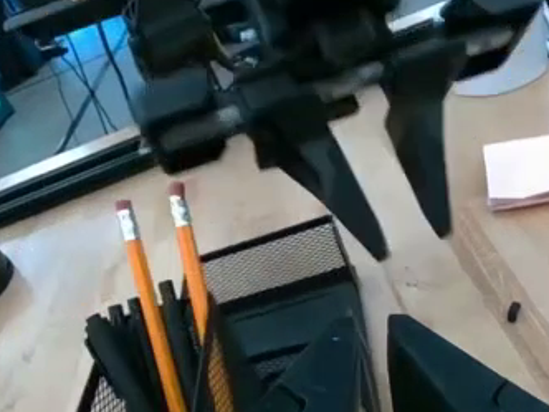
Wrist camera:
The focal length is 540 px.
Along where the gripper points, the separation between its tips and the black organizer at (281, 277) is 0.250 metres.
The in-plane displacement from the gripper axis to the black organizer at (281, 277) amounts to 0.036 metres to the left and 0.098 metres down.
